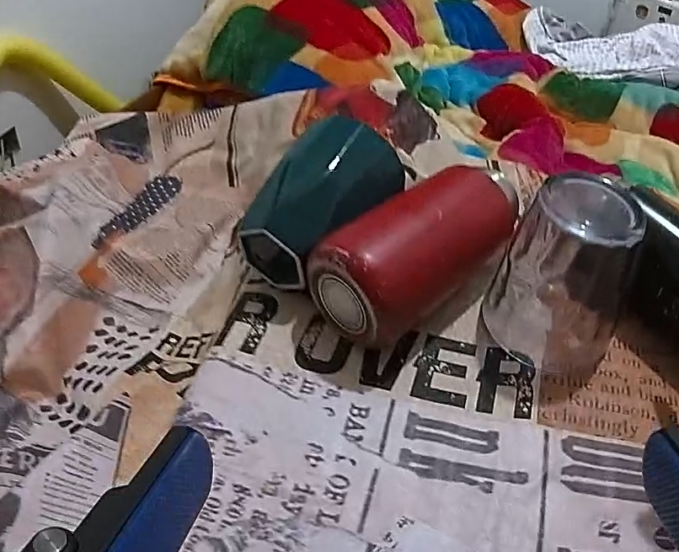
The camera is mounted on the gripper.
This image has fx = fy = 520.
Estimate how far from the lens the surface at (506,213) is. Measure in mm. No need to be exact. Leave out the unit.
272
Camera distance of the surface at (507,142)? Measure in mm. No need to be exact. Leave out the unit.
548
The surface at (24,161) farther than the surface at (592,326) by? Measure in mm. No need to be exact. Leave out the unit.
931
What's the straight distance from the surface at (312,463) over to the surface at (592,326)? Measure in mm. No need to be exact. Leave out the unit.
148
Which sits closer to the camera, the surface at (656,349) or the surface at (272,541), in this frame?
surface at (272,541)
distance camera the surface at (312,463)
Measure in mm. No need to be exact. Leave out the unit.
218
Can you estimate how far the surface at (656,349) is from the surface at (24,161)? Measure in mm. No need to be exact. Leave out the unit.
1410
